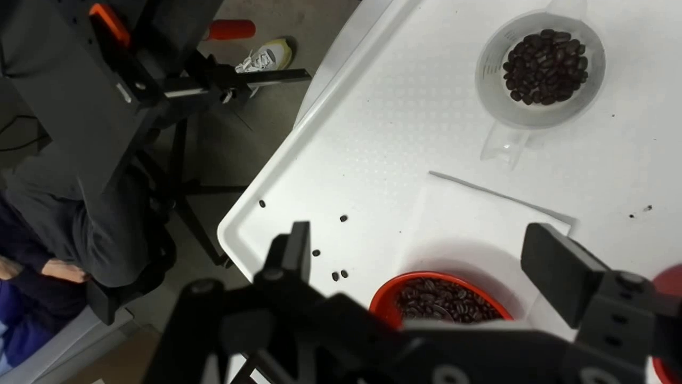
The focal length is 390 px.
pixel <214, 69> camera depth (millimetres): 382
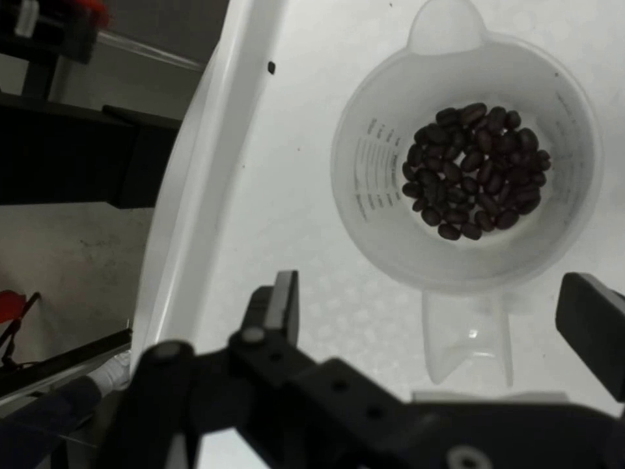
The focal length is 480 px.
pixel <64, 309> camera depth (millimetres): 1439
